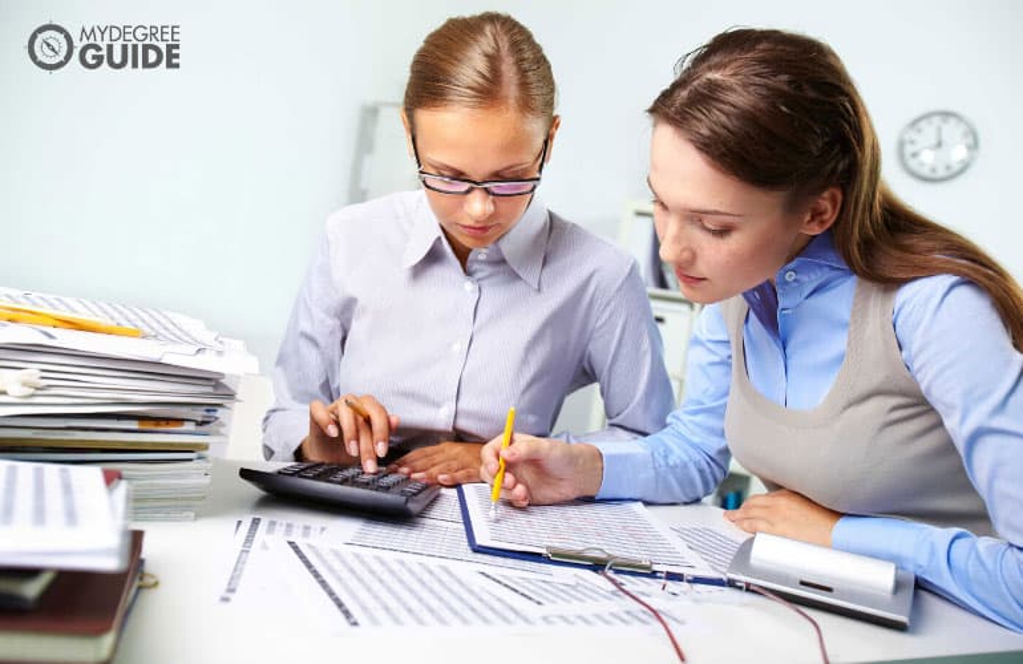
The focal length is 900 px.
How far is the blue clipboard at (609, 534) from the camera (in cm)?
94.6
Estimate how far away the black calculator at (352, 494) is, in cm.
101.6
